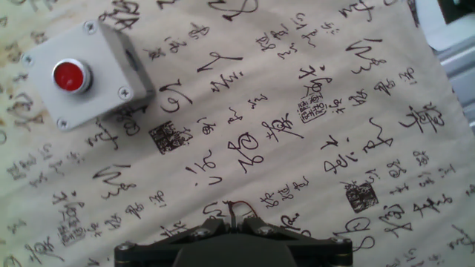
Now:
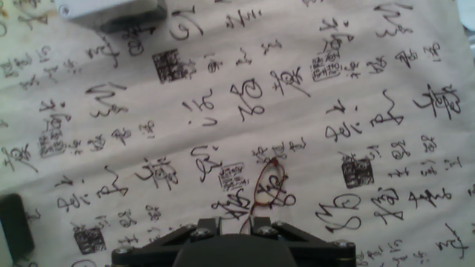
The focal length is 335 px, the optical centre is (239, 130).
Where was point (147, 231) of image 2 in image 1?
out of view
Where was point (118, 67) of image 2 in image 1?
[118, 148]
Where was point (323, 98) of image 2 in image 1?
[315, 136]
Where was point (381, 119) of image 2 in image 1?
[373, 144]
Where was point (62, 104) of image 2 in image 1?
[73, 193]
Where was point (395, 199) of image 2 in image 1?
[401, 213]
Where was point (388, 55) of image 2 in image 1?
[367, 87]
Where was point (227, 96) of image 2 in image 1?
[226, 152]
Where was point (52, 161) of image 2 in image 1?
[75, 247]
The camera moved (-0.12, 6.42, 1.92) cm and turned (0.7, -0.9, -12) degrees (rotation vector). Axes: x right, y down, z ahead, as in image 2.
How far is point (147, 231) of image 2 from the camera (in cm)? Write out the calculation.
Same point in image 1: out of view, so can't triangulate
Estimated depth ≈ 38.3 cm
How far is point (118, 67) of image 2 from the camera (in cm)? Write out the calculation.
Same point in image 1: (118, 148)
Lens distortion: small
Corrected for the turn = (118, 148) rotated by (-0.7, 0.9, 12) degrees = (122, 127)
Parallax in y = 127 - 67 = 60 px
Pixels from centre = 127 - 130 = -3 px
Depth = (focal length · move down - pixels from centre · move ahead) / parallax = (335 · 6.42 - (-3) · 1.92) / 60 = (2150.7 - (-5.76)) / 60 = 2156.46 / 60 = 35.9 cm
